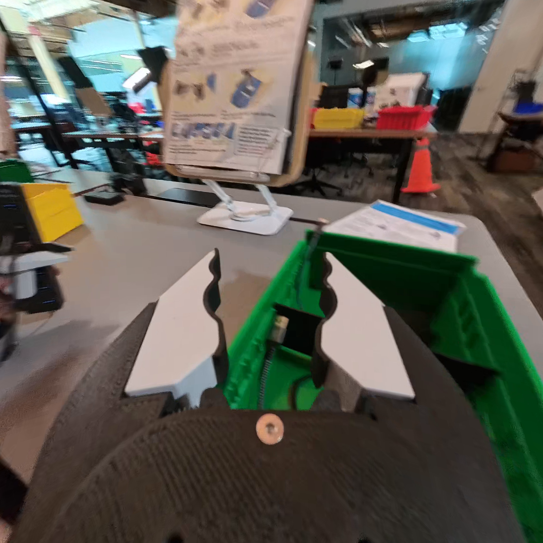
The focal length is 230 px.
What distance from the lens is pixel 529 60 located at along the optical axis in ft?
15.564

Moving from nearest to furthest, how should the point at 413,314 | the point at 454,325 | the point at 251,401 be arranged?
the point at 251,401
the point at 454,325
the point at 413,314

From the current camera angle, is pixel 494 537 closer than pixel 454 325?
Yes

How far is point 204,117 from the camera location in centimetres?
46.7

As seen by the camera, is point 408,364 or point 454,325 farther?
point 454,325

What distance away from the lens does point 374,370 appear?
66 mm

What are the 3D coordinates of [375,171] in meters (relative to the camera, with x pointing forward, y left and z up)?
(3.459, -1.582, 1.514)

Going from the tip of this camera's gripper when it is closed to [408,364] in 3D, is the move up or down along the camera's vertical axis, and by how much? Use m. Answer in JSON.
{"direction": "down", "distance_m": 0.042}

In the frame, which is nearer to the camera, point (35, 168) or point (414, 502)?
point (414, 502)

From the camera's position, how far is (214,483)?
42mm

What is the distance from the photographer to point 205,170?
481mm

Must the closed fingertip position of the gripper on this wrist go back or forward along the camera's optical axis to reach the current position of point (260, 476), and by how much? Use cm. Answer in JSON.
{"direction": "back", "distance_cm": 10.9}

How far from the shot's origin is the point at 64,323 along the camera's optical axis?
0.345 metres

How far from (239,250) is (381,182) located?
10.511ft

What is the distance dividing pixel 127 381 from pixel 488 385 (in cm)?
26.5

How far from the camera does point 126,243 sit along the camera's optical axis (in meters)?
0.533

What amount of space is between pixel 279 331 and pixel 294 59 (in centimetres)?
45.3

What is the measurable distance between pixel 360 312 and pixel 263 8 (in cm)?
58.8

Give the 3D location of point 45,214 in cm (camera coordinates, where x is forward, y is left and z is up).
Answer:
(52.3, 51.7, 13.1)

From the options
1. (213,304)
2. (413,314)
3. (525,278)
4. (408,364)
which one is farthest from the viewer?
(525,278)

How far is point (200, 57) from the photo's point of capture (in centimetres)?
45.7

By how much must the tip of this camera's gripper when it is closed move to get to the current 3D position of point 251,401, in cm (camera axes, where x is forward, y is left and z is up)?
(8.0, 2.1, -14.7)

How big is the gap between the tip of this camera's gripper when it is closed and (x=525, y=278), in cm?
206.7

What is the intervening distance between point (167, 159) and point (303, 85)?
1.071 feet

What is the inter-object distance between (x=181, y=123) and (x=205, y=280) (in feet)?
1.738

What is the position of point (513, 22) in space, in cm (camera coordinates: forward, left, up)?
(455.9, -483.6, 498.9)

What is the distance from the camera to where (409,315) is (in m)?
0.334
